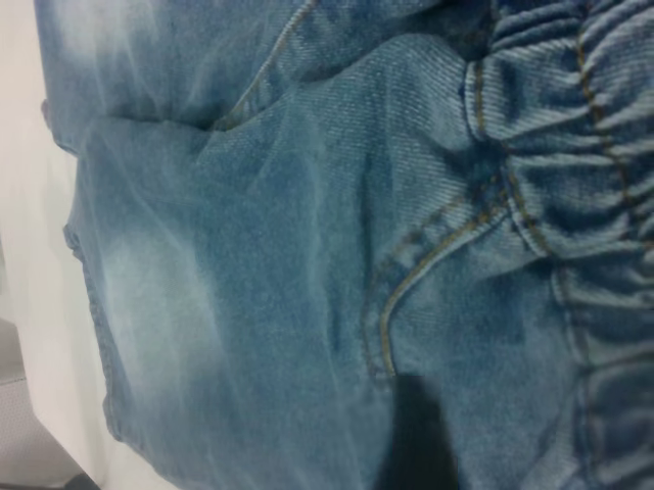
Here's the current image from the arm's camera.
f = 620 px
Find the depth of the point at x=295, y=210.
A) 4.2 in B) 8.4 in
B
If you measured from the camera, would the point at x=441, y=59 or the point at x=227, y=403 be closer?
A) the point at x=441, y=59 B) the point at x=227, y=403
A
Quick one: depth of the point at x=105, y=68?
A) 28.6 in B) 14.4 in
B
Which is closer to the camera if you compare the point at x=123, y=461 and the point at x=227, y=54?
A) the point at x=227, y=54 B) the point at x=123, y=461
A
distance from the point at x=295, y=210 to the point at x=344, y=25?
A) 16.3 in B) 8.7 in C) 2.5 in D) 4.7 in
C
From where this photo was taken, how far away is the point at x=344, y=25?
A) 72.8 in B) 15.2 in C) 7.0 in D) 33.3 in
C
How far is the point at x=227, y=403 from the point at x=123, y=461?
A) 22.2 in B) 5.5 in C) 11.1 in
C
